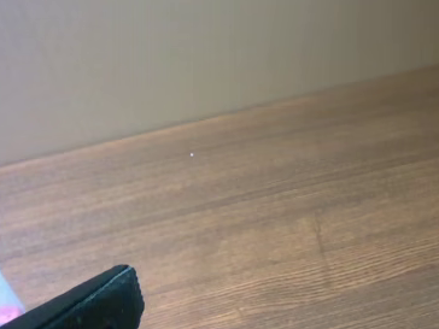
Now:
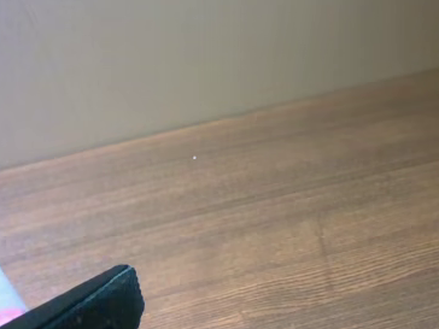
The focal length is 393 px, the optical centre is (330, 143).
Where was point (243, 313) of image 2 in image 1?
[240, 310]
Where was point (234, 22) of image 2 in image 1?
[231, 18]
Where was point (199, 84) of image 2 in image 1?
[196, 81]
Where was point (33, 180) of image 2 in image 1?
[29, 177]
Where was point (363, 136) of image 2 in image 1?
[361, 133]
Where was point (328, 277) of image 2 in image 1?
[326, 274]
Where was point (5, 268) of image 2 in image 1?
[1, 265]
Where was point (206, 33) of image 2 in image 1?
[204, 29]
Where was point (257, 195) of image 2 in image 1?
[255, 192]
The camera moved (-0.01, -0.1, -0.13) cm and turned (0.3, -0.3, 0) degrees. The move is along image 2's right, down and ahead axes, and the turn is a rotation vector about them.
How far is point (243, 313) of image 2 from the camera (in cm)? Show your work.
In image 1: (240, 310)
Lens distortion: small
Corrected for the turn = (240, 310) rotated by (-0.3, 0.3, 0) degrees = (242, 312)
Disparity in x = 242 - 243 = -1 px, too small to triangulate
Depth by eye ≈ 30.6 cm
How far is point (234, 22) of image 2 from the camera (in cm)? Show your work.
In image 1: (231, 18)
Lens distortion: small
Corrected for the turn = (231, 18) rotated by (-0.3, 0.3, 0) degrees = (233, 20)
Disparity in y = 20 - 22 = -2 px, too small to triangulate
Depth by eye ≈ 56.2 cm
